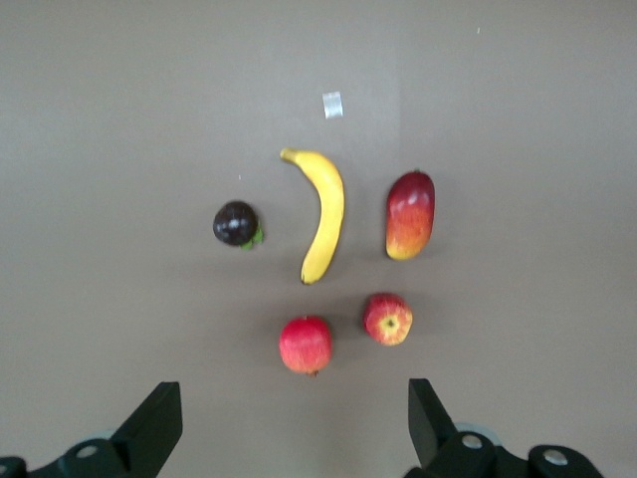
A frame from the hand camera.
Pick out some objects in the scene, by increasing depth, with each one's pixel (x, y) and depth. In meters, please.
- red mango: [411, 199], 0.497 m
- red apple: [387, 319], 0.509 m
- yellow banana: [320, 171], 0.509 m
- red apple: [305, 344], 0.523 m
- white tape piece: [332, 104], 0.526 m

